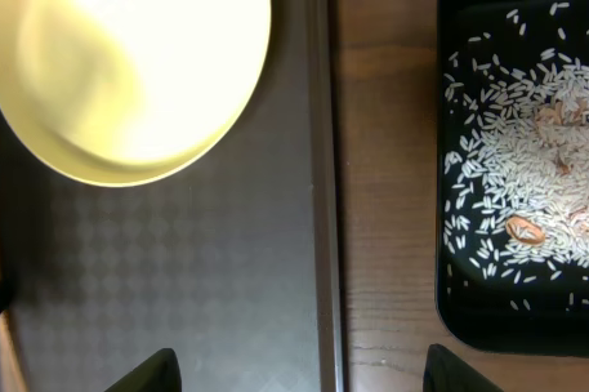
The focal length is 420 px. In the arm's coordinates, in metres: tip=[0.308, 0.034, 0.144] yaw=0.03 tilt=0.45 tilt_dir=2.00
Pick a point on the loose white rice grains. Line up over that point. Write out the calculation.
Loose white rice grains: pixel (581, 143)
Where the gripper would land: (344, 286)
Gap right in the image ≈ 0.121 m
Gap up in the image ≈ 0.077 m
Image right, in the arm's axes = (cos(yaw), sin(yaw)) = (cos(0.03), sin(0.03)) = (1.000, 0.030)
Image up, in the arm's axes = (-sin(yaw), cos(yaw)) = (-0.030, 1.000)
Move = gap right × image right + gap up × image up = 0.121 × (1.000, 0.030) + 0.077 × (-0.030, 1.000) = (0.119, 0.081) m
New position = tip + move = (0.308, 0.034) + (0.119, 0.081) = (0.427, 0.115) m
Length of the move = √(0.119² + 0.081²) = 0.144 m
Lined up before the move (within 0.02 m)? 0.144 ≥ 0.02, so no
